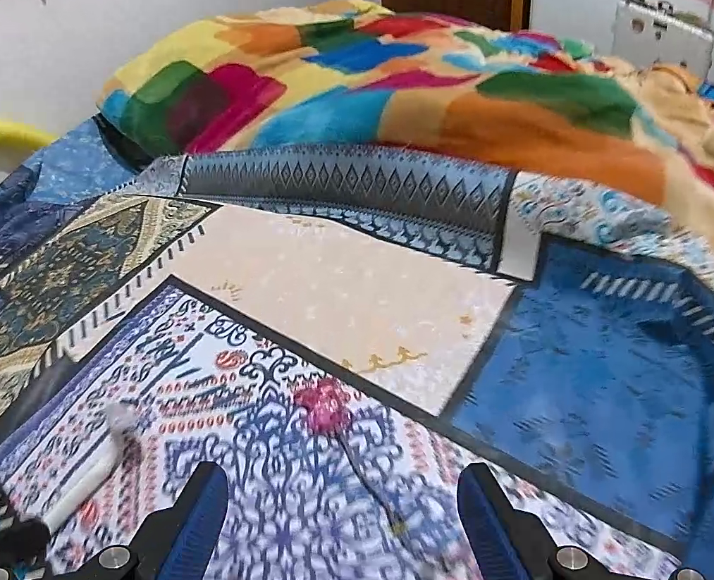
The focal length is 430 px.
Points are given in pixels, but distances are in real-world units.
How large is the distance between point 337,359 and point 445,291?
72 mm

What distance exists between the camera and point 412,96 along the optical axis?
33.9 centimetres

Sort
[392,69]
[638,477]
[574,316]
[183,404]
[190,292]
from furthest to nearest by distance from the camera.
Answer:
[392,69]
[190,292]
[574,316]
[183,404]
[638,477]

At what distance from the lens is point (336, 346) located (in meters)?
0.215

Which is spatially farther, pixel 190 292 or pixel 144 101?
pixel 144 101

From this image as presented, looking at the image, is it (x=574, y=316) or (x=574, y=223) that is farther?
(x=574, y=223)

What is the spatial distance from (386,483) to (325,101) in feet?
1.239

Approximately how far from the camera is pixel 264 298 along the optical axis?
0.244 metres

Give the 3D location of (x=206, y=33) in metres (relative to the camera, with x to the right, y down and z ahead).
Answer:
(-0.231, -0.428, 0.589)

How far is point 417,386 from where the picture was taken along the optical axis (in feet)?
0.639

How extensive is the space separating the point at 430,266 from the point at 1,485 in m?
0.279

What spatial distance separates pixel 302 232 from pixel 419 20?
67.7cm

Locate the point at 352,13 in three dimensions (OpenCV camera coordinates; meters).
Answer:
(-0.002, -0.595, 0.795)

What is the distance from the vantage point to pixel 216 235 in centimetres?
29.3

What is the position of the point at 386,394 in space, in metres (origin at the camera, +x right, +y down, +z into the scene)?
(0.014, 0.047, 0.193)

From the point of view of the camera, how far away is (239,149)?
45.7 centimetres

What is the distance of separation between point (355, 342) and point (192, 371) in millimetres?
86

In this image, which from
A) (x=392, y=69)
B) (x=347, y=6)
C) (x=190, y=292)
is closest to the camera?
(x=190, y=292)

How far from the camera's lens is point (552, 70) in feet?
1.892

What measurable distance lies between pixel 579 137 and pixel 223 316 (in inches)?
11.63

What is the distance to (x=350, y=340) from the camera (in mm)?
217

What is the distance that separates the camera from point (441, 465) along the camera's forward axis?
16.6cm

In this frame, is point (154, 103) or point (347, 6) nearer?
point (154, 103)
